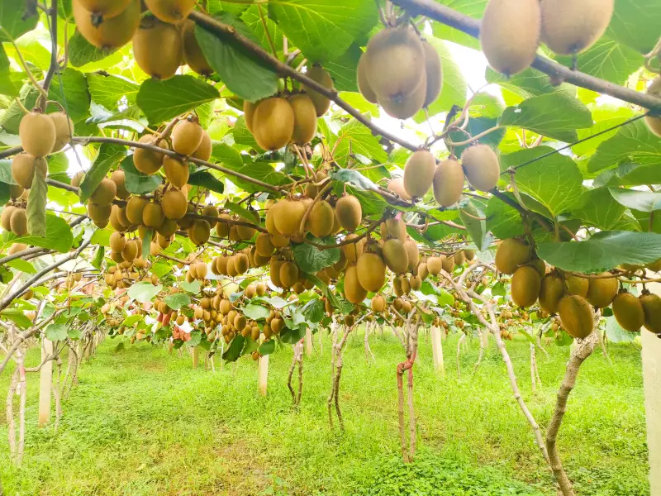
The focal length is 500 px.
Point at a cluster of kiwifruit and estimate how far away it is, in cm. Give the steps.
Location: (448, 174)
Opposite edges: (387, 186), (499, 165)
Size in the image = sqrt((499 - 387)**2 + (186 - 165)**2) = 114 px
Physical size ~ 13.6 cm
Distance from the camera = focal length * physical size / size in the image = 500 * 13.6 / 114 = 59.6 cm
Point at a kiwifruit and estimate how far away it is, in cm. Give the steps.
Location: (395, 62)
Opposite edges: (389, 98), (401, 26)
Size in the image = sqrt((401 - 389)**2 + (98 - 26)**2) = 73 px
Physical size ~ 6.7 cm
Distance from the camera = focal length * physical size / size in the image = 500 * 6.7 / 73 = 45.9 cm
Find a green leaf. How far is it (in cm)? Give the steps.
Location: (549, 116)
Opposite edges: (502, 114), (592, 117)
Size in the image = sqrt((592 - 502)**2 + (117 - 114)**2) = 90 px
Physical size ~ 10.7 cm
Distance from the camera = focal length * physical size / size in the image = 500 * 10.7 / 90 = 59.4 cm
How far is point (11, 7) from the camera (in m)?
0.471
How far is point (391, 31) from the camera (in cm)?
45.8
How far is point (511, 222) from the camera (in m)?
0.814
